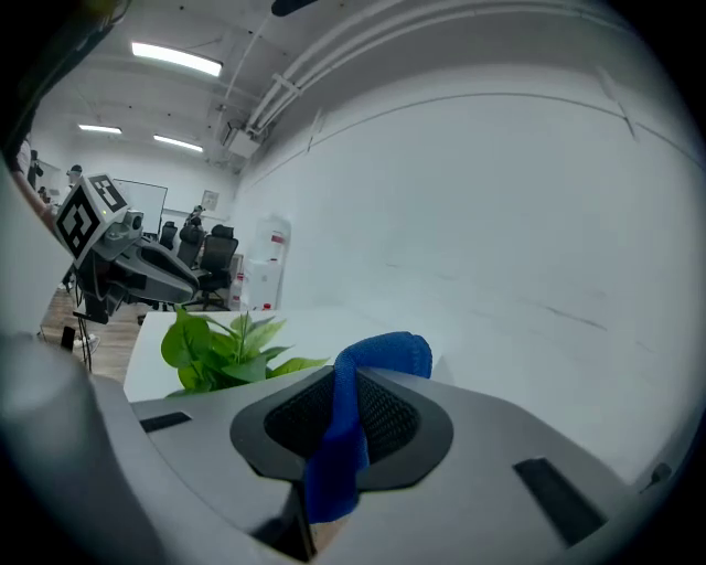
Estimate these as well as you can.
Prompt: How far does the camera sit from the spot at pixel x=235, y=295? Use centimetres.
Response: 203.1 centimetres or so.

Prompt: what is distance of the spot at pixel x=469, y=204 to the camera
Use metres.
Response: 0.594 metres from the camera.

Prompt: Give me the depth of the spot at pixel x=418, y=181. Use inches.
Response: Roughly 29.4 inches.

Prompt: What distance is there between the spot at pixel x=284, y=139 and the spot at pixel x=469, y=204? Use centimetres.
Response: Looks like 291.5 centimetres.

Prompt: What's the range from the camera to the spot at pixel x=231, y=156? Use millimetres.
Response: Its depth is about 3084 millimetres.

